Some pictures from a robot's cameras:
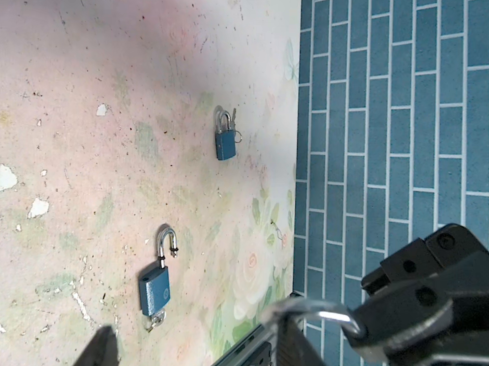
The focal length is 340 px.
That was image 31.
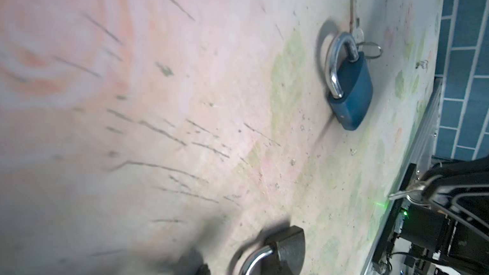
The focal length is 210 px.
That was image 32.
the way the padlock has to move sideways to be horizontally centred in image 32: left.
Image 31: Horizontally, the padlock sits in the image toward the left.
